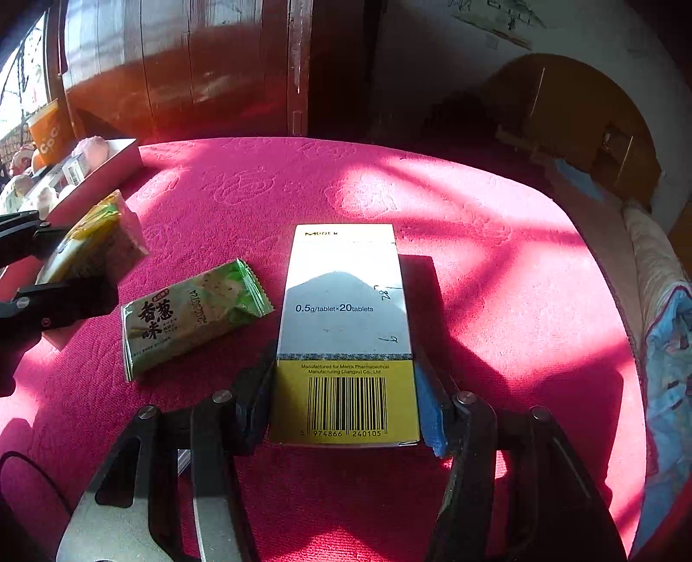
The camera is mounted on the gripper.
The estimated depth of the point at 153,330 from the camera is 0.112m.
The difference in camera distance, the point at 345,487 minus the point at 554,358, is -0.037m.
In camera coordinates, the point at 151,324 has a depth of 0.113m.
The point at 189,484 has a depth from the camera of 0.077m.
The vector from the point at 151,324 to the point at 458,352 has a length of 0.164m.
